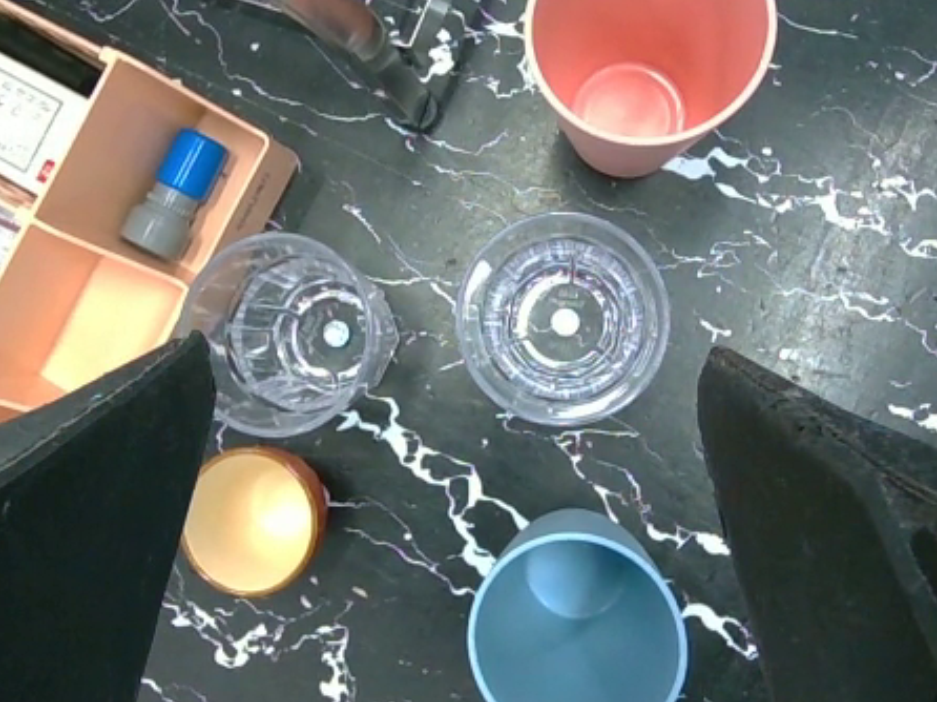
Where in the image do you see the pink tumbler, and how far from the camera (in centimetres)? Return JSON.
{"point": [652, 34], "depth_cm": 37.9}

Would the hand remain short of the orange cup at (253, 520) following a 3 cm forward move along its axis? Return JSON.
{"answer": true}

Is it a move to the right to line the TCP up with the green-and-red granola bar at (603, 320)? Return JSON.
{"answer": null}

